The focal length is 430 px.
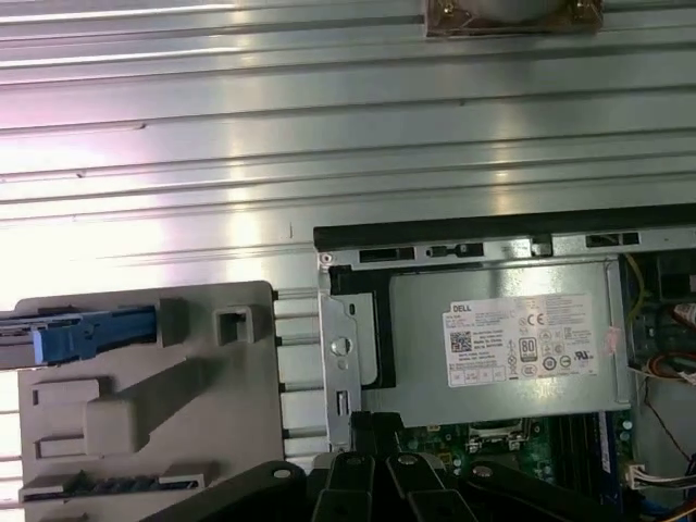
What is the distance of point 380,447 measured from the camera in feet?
0.406

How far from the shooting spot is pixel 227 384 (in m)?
0.365

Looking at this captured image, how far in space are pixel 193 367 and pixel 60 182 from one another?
203 millimetres

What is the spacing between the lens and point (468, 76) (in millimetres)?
384

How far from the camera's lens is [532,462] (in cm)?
35.7

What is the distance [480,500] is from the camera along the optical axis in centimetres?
10.4

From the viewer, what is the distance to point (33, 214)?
375 mm

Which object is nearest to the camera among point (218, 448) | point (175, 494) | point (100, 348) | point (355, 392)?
point (355, 392)

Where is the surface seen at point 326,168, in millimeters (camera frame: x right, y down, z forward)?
(-17, -87, 379)

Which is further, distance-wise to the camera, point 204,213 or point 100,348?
point 204,213

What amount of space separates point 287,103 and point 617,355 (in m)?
0.314

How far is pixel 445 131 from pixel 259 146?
165mm

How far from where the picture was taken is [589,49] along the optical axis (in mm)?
388

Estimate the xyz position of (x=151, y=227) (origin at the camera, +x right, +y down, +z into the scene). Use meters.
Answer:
(-0.170, -0.035, 0.375)

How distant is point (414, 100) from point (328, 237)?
23.3cm

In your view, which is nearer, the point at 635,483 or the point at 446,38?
the point at 635,483

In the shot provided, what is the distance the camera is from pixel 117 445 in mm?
224

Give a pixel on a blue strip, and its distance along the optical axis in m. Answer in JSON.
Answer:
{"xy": [87, 331], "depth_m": 0.240}
